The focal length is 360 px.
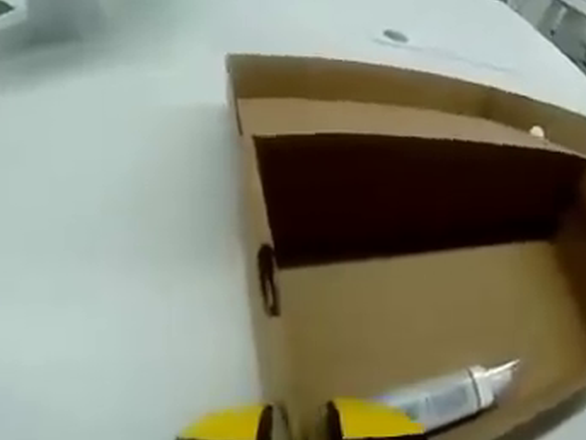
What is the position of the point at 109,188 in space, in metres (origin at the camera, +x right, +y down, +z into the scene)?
(-0.138, -0.025, 0.247)

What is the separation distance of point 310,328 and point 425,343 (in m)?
0.075

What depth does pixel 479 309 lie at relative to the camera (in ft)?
0.752

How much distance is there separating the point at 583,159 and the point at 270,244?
0.900 feet

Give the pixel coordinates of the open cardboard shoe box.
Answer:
(425, 306)

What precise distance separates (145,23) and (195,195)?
0.333 metres

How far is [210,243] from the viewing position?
23.3 cm

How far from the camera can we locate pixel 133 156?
269mm

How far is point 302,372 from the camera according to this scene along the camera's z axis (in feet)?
0.619

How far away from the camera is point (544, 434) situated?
0.176 meters

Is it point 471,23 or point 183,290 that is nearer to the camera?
point 183,290

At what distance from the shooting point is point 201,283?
21.4 cm

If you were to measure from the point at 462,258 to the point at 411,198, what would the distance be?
0.244 ft

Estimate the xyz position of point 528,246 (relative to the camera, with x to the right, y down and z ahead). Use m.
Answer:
(0.212, 0.021, 0.273)

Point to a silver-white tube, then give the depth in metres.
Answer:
(450,391), 0.165 metres

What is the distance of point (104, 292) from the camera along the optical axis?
200 mm

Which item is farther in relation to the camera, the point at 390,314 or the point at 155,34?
the point at 155,34

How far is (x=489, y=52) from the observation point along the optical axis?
54.7 centimetres

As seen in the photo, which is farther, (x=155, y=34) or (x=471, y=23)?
(x=471, y=23)
